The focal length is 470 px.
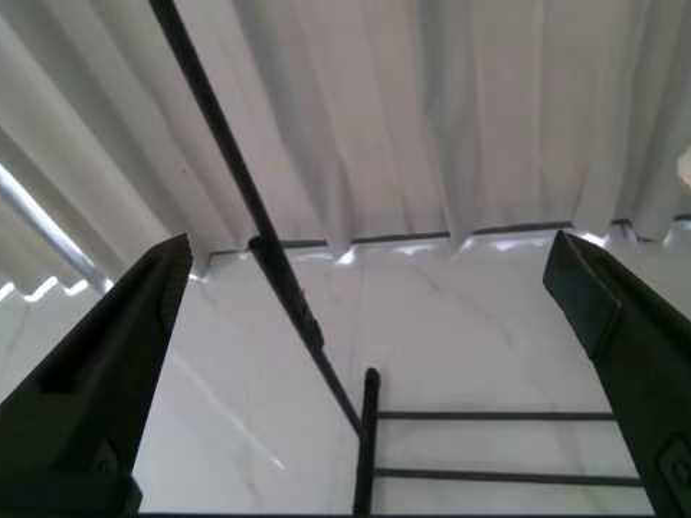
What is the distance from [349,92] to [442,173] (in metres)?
0.361

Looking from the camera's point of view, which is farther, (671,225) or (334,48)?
(671,225)

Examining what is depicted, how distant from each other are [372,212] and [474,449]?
788mm

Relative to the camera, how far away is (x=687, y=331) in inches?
6.31

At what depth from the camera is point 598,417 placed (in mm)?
1095

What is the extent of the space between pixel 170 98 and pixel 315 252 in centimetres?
68.2

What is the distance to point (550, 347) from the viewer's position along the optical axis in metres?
1.239

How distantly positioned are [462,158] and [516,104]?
8.03 inches

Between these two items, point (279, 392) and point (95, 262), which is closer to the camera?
point (279, 392)

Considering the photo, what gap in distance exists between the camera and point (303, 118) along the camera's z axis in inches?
51.56

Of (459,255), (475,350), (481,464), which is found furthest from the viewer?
(459,255)

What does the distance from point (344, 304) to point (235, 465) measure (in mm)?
565

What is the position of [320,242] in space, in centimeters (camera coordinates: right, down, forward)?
(-9.1, -5.8, 164.9)

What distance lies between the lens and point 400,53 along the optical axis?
3.753ft

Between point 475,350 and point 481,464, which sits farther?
point 475,350

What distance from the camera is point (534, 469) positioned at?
41.60 inches

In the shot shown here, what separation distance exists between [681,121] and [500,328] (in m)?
0.665

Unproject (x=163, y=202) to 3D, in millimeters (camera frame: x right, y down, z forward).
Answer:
(-604, -188, 1524)

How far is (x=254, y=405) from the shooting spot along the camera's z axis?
4.337 ft

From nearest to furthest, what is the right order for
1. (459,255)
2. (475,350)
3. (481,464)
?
(481,464)
(475,350)
(459,255)

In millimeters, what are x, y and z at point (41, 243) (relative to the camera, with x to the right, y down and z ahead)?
(-1119, -56, 1665)

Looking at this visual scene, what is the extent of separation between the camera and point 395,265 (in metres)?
1.542

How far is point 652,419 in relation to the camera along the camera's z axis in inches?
6.34
